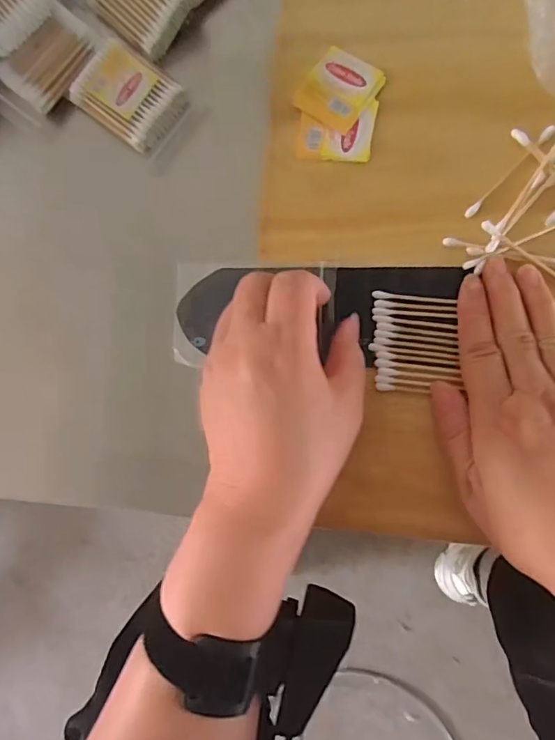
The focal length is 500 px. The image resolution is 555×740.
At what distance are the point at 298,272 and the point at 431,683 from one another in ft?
2.542

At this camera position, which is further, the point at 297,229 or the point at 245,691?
the point at 297,229

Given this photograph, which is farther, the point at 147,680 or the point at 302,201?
the point at 302,201

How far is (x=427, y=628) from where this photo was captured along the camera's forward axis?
0.771 metres

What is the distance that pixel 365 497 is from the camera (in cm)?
29.6

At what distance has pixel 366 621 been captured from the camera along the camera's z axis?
0.771 m

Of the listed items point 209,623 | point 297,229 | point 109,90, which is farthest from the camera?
point 109,90

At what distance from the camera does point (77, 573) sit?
85.8 centimetres

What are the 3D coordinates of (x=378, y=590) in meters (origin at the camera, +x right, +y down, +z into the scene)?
(0.156, 0.341, 0.775)

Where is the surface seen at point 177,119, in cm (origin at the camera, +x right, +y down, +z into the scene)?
(-7.6, -19.0, 38.0)

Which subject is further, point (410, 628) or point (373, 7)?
point (410, 628)

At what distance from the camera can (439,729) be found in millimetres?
745

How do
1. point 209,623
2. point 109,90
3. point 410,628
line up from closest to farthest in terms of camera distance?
point 209,623
point 109,90
point 410,628

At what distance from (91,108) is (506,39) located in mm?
286

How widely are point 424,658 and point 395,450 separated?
646mm

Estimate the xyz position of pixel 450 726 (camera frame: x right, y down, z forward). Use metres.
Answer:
(0.262, 0.539, 0.757)

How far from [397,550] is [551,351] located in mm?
585

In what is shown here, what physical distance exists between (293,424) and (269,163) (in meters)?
0.175

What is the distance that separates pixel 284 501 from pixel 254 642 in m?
0.067

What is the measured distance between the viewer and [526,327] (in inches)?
10.81

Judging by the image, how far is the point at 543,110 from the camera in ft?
0.962

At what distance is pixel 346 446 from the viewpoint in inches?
9.93

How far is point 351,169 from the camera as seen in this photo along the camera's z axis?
31.1 cm
